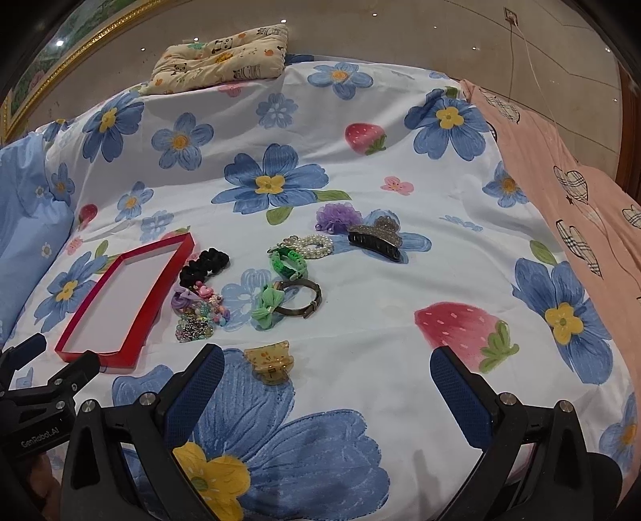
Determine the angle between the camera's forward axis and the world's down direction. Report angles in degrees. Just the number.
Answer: 55
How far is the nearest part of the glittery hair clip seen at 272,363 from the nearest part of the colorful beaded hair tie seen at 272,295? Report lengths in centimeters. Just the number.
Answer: 5.0
